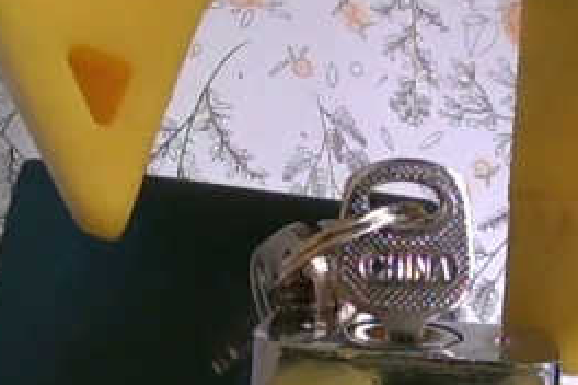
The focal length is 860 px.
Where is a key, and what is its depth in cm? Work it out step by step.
Location: (406, 272)
Edge pixels: (342, 249), (471, 249)
Size in pixels = 471 - 342 = 129 px
Real size ≈ 1.3 cm
Distance = focal length · real size / size in pixels = 860 · 1.3 / 129 = 8.7 cm
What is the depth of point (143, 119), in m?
0.070
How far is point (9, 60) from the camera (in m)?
0.066
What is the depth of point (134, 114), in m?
0.069
